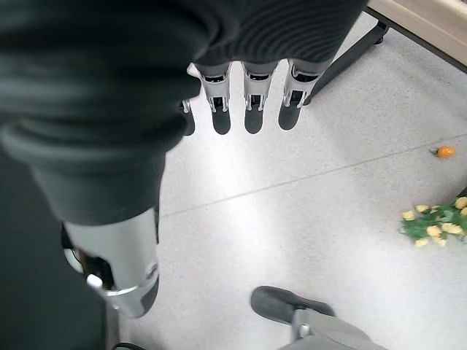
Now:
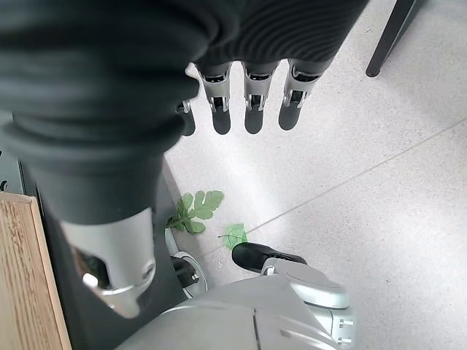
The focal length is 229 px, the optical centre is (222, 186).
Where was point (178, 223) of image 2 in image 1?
hidden
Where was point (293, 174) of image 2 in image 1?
[214, 183]
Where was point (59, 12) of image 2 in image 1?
on the gripper
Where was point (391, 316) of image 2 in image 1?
[244, 337]
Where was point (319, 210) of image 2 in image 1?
[222, 222]
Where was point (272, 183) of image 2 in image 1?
[194, 185]
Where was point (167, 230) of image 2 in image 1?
hidden
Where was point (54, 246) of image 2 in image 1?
out of view
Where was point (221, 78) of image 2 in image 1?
on the gripper
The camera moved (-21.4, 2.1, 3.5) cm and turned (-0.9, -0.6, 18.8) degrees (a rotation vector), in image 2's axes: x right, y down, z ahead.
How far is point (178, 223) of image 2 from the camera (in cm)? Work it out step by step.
In image 1: hidden, so can't triangulate
Estimated depth ~ 68.7 cm
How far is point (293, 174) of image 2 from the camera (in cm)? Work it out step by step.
In image 1: (214, 183)
Lens distortion: small
Without the rotation = (214, 183) rotated by (0.9, 0.6, -18.8) degrees = (215, 182)
Disparity in x = 215 - 293 = -78 px
Pixels from centre = 215 - 222 = -7 px
Depth = (focal length * move right - pixels from centre * move ahead) / disparity = (229 * (-21.4) - (-7) * 3.5) / (-78) = (-4900.6 - (-24.5)) / (-78) = -4876.1 / (-78) = 62.5 cm
